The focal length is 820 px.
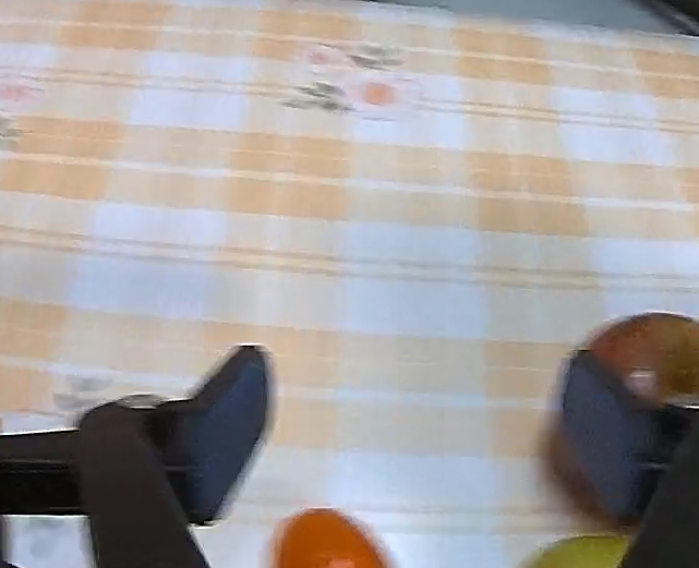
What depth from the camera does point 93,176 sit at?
13.63 inches

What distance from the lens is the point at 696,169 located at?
14.81 inches

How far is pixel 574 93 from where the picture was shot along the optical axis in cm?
40.5

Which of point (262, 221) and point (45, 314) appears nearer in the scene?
point (45, 314)

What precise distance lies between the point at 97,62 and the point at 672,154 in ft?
0.97

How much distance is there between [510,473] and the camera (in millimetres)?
276

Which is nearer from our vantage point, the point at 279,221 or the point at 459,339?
the point at 459,339

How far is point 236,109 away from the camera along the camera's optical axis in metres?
0.38

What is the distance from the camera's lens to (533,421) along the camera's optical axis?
289mm

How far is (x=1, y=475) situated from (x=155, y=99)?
1.029ft

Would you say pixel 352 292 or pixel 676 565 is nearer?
pixel 676 565

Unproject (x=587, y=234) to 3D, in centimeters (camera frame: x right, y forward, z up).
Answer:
(10.3, 34.5, 2.0)

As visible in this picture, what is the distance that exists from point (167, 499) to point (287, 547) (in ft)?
0.51

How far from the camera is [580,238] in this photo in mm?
343

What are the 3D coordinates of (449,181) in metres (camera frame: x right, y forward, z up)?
(0.045, 0.359, 0.045)

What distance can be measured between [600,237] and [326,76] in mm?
156

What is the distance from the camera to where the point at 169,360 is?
0.29m

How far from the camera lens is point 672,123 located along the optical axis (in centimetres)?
39.5

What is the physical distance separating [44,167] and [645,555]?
0.33 meters

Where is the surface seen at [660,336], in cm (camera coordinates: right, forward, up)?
(9.8, 24.7, -1.8)

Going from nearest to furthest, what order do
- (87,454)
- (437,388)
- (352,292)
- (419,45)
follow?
(87,454), (437,388), (352,292), (419,45)

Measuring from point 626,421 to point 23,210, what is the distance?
29.2 cm

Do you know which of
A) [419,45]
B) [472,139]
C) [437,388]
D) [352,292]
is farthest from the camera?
[419,45]
